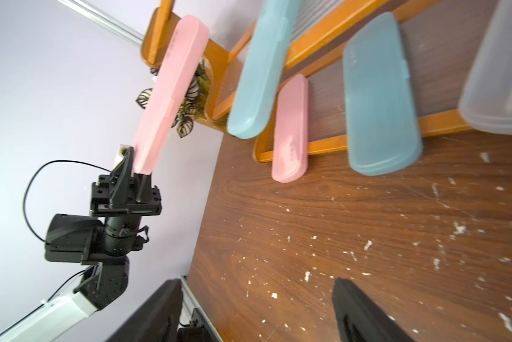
Input: How far forward must the end effector still travel before its fingertips draw level with the pink pencil case seen at (x=187, y=46), in mm? Use a full sentence.
Output: Only counting the approach direction, the pink pencil case seen at (x=187, y=46) is forward of the fingertip plane by 245 mm.
Input: How far forward must the end effector still travel before its fingertips draw level with the teal pencil case seen at (x=385, y=146), in mm? Use a full sentence.
Output: Only counting the approach direction, the teal pencil case seen at (x=385, y=146) is forward of the fingertip plane by 157 mm.
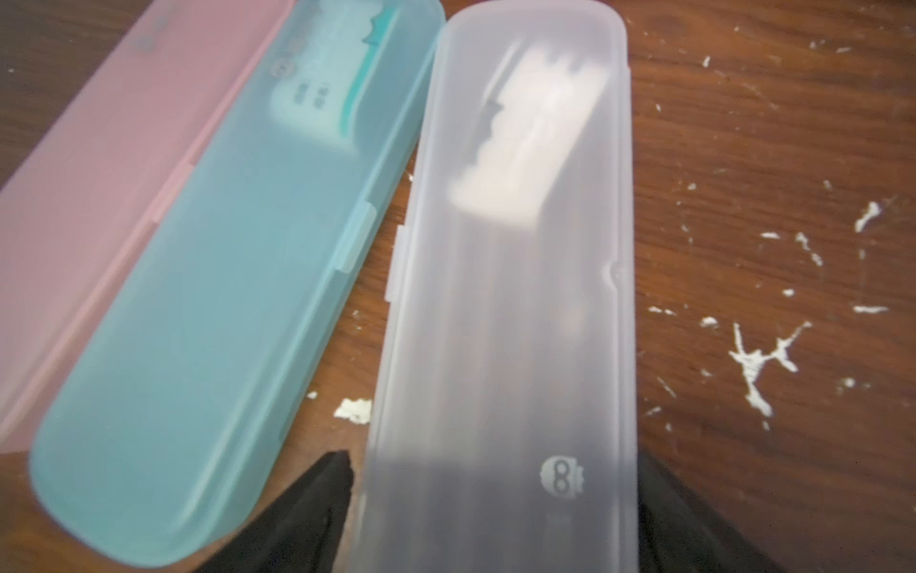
Input: How far forward must the end effector still travel before its fingertips draw level with the teal pencil case seen at (x=163, y=430), in mm? Use a full sentence.
Output: Only counting the approach direction, the teal pencil case seen at (x=163, y=430) is forward of the fingertip plane by 14 mm.
